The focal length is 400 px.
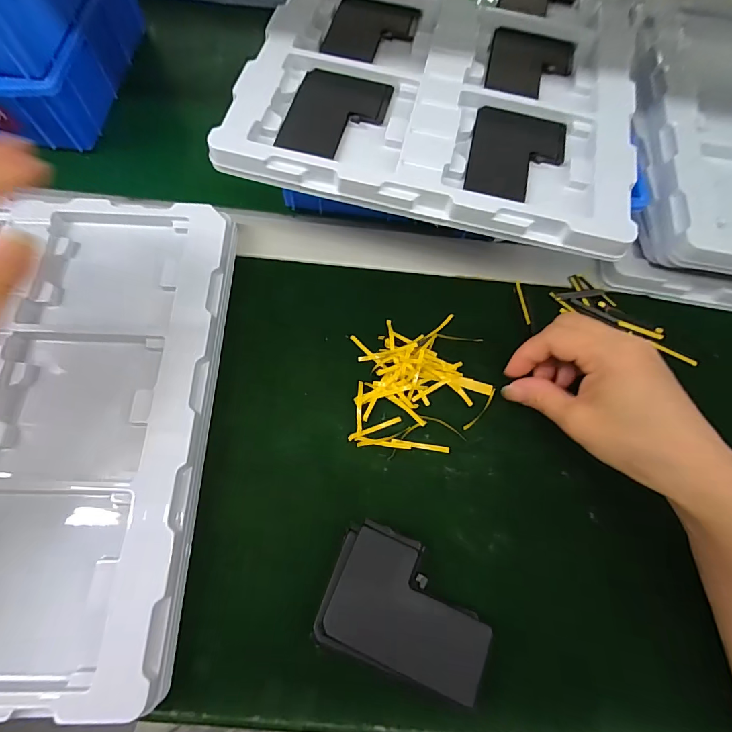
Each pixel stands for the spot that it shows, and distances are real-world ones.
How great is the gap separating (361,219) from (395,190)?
8.8 centimetres

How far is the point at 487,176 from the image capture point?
273mm

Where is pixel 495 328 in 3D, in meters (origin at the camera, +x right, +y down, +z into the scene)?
(0.099, -0.029, 0.309)

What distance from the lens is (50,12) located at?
294mm

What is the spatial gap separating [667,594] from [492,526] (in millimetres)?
108

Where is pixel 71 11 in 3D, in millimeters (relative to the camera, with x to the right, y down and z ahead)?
(-231, -277, 314)

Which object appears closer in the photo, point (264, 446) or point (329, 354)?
point (264, 446)

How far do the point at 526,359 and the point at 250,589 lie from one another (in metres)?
0.22

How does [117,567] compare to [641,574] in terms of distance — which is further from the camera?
[641,574]

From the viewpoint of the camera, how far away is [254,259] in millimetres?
323

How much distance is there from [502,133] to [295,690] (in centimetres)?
37.8

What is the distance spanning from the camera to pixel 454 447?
10.82 inches

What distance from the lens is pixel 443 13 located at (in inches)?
12.84

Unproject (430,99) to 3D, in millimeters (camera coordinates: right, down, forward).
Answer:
(46, -190, 288)

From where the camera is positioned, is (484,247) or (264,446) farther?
(484,247)

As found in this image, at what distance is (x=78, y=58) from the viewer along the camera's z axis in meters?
0.32

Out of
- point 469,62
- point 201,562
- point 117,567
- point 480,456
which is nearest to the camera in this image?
point 117,567

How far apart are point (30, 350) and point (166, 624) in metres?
0.20

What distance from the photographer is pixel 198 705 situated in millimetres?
215

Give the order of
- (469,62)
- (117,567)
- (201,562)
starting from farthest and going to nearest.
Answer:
(469,62)
(201,562)
(117,567)

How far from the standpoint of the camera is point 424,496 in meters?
0.26

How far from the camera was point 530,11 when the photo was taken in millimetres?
349

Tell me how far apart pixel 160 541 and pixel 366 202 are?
0.24m
